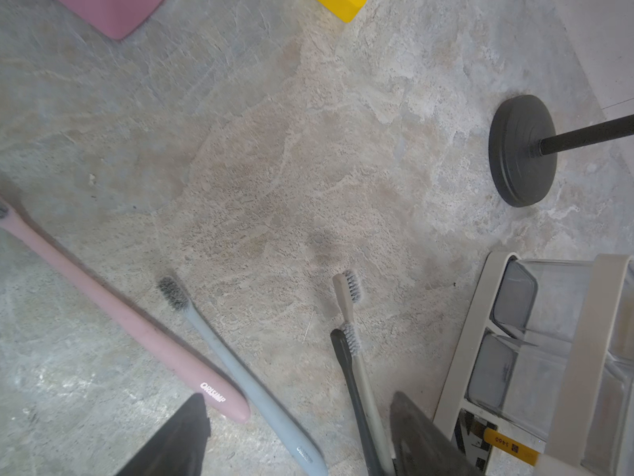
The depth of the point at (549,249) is 359 millimeters.
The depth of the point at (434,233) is 255 millimeters.
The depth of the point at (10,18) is 116 millimeters.
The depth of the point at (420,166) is 246 millimeters.
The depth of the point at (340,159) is 205 millimeters.
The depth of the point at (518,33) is 322 millimeters.
